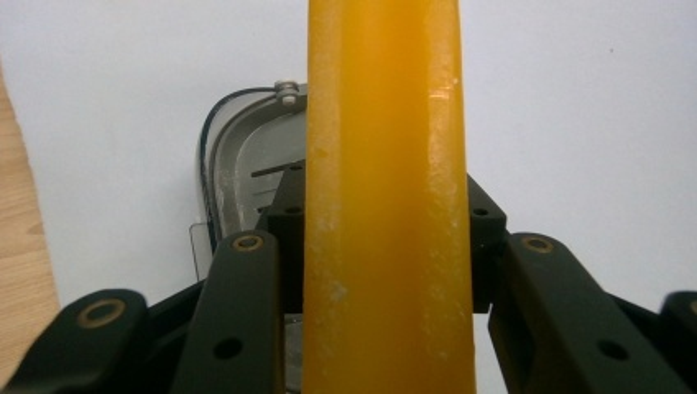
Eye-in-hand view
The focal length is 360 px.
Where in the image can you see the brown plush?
Not visible.
Find the yellow block and give the pixel.
<387, 197>
